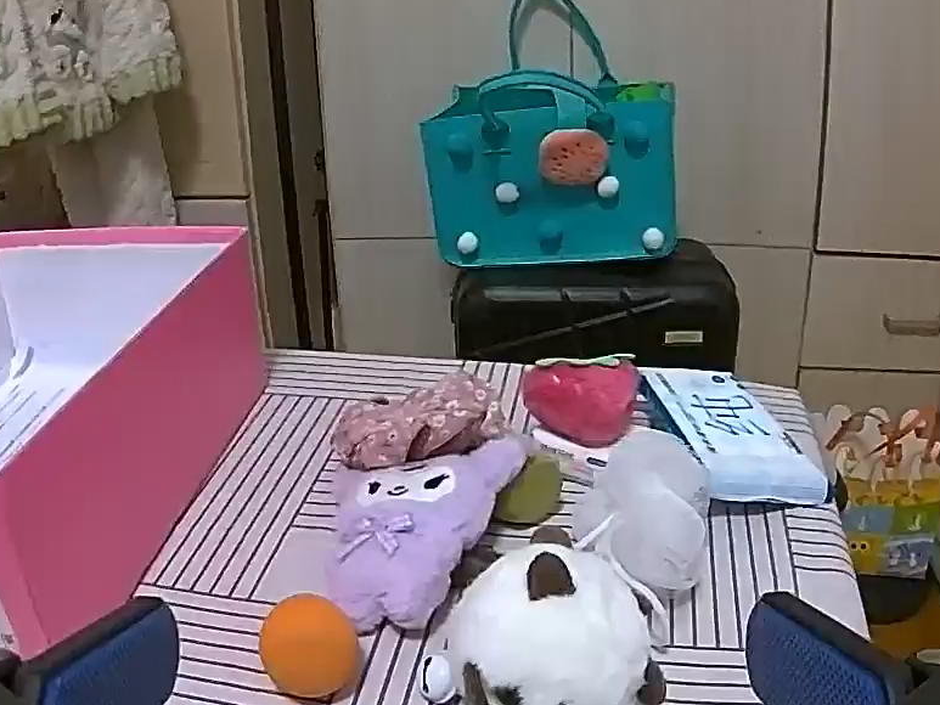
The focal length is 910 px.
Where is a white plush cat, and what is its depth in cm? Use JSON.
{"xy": [549, 648], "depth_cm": 28.8}
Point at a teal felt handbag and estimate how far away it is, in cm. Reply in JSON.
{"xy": [542, 164], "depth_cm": 99.3}
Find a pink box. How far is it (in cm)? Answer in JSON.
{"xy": [16, 356], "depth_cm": 58.6}
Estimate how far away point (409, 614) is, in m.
0.364
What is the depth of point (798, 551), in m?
0.420
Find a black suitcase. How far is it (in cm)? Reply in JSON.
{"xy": [664, 312], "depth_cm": 103.3}
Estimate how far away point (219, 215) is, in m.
1.403
